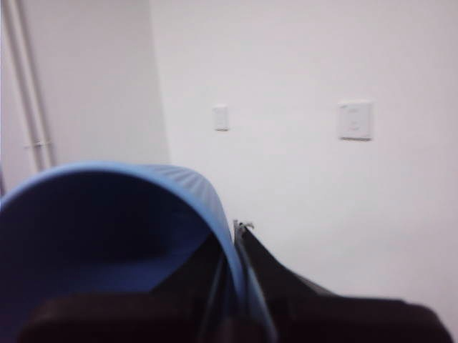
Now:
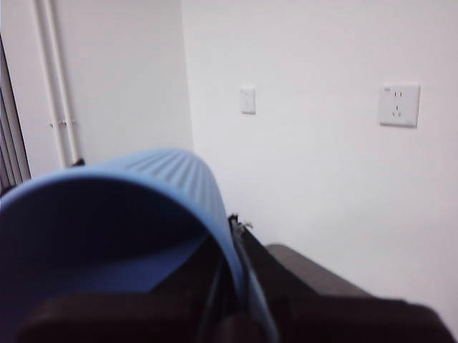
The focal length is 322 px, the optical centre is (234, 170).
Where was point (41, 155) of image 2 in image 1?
[16, 177]
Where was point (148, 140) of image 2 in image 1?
[125, 158]
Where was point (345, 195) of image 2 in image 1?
[314, 204]
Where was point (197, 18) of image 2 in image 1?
[170, 41]
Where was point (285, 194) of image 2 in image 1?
[260, 206]
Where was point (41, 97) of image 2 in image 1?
[16, 120]
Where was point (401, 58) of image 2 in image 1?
[355, 79]
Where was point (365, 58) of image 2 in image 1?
[324, 79]
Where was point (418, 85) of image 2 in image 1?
[371, 103]
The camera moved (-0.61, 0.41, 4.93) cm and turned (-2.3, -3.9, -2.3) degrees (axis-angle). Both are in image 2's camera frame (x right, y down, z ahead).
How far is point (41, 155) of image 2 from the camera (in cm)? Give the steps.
In image 1: (16, 177)
Lens distortion: small
With the camera's turn undone = (16, 177) rotated by (2.3, 3.9, 2.3) degrees = (47, 156)
Shift in x = 47 − 41 = 6 px, too small to triangulate
Depth ≈ 129.9 cm
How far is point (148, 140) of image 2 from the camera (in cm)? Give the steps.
In image 1: (125, 158)
Lens distortion: small
With the camera's turn undone = (125, 158) rotated by (2.3, 3.9, 2.3) degrees = (149, 142)
Shift in y = 142 − 140 = 2 px, too small to triangulate
Depth ≈ 129.0 cm
